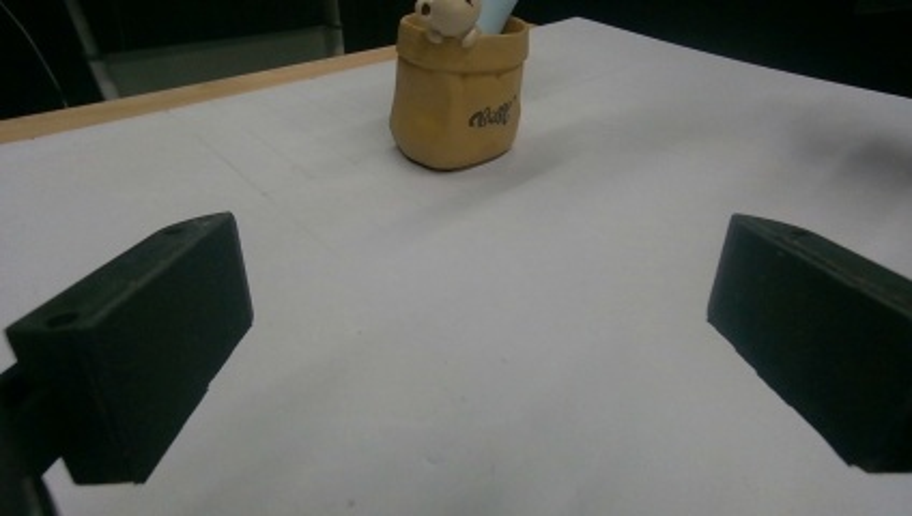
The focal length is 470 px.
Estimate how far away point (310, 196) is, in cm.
26.0
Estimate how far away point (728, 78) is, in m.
0.473
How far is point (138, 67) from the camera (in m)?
1.405
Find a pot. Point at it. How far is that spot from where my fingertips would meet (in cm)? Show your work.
Where the fingertips would meet: at (477, 238), depth ≈ 10.8 cm
Pot: at (459, 91), depth ≈ 25.9 cm
Forward = object depth - fingertip depth = 25.9 - 10.8 = 15.1 cm
Right of the fingertips ≈ -0.3 cm
Down from the fingertips ≈ -8.8 cm
Distance = sqrt(forward^2 + right^2 + down^2) = sqrt(15.1^2 + (-0.3)^2 + (-8.8)^2) = 17.5 cm
